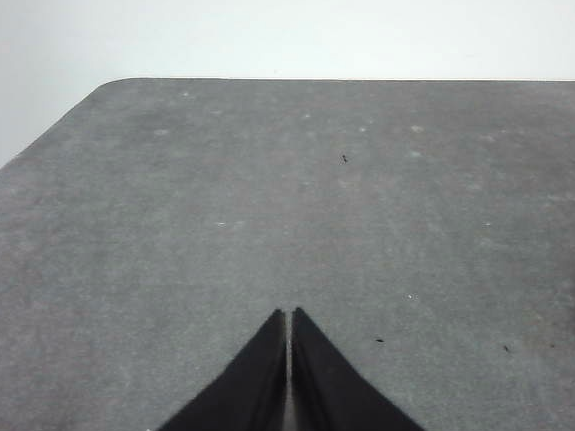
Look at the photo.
[request] Which lies at the greater depth: pixel (512, 243) or pixel (245, 302)?
(1) pixel (245, 302)
(2) pixel (512, 243)
[reply] 2
[request] Distance of pixel (311, 58) from the lens?
(1) 112.8 centimeters
(2) 68.4 centimeters
(3) 25.2 centimeters
(4) 41.5 centimeters
[reply] 2
[request] Would pixel (104, 20) be more than 40 centimeters from the camera in this shot?
(1) Yes
(2) No
[reply] 1
[request] depth from camera for pixel (285, 93)
(1) 64.9 centimeters
(2) 106.7 centimeters
[reply] 1
[request] I need to know if pixel (86, 132) is closer than 36 centimeters to the camera.
(1) No
(2) Yes
[reply] 1
[request] Length of the straight line joining pixel (104, 20) and pixel (86, 132)?
(1) 22.2 centimeters
(2) 33.6 centimeters
(3) 77.1 centimeters
(4) 50.9 centimeters
[reply] 1
[request] What is the distance between the camera and pixel (23, 105)?
(1) 220.0 centimeters
(2) 71.0 centimeters
(3) 125.0 centimeters
(4) 40.3 centimeters
[reply] 2
